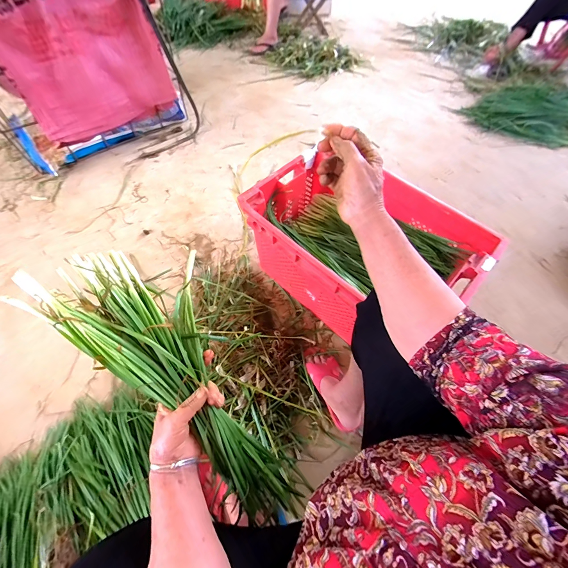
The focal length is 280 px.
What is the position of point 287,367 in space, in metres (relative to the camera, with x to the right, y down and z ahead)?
(0.011, 0.246, 0.817)

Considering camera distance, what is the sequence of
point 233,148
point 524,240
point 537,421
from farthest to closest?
point 233,148 → point 524,240 → point 537,421

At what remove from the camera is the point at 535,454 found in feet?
0.688

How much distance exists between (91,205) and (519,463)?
1.451 meters

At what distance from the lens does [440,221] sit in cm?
81.4

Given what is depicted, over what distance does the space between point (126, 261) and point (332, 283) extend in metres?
0.451

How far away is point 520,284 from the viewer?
1.024m

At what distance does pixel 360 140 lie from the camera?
0.365m

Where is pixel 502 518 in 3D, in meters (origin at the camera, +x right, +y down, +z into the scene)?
(0.159, 0.171, 0.200)

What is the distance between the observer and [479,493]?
0.729ft

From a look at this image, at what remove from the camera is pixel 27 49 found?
3.193 feet

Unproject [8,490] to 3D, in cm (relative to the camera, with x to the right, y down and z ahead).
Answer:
(-67.5, 50.7, 67.6)

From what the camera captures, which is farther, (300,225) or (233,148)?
(233,148)

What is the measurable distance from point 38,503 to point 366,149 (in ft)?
3.229

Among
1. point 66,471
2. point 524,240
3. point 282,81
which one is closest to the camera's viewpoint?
point 66,471

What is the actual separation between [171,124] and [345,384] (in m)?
1.582

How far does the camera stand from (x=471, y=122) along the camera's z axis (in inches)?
63.24

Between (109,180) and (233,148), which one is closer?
(109,180)

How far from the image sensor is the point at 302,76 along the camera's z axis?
1.860m

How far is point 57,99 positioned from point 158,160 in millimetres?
405

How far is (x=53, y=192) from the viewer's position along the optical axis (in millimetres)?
1228

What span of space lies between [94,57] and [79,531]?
1.545 meters

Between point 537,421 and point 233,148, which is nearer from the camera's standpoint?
point 537,421
